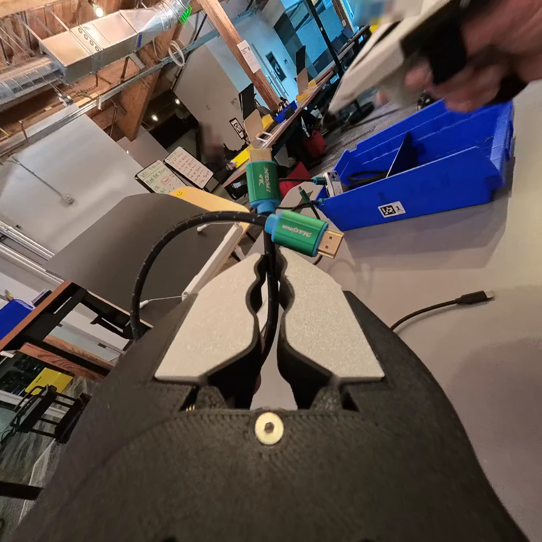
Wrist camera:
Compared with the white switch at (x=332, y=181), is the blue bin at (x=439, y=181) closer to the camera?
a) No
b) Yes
b)
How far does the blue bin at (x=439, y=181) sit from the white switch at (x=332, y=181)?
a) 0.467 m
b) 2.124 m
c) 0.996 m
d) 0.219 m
d)
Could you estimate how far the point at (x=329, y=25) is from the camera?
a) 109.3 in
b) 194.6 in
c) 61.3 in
b)
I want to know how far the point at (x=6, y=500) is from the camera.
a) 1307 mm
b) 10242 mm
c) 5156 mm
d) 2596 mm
d)
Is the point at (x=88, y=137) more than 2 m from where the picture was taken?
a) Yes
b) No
a)
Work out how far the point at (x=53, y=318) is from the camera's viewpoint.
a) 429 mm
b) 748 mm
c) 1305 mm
c)
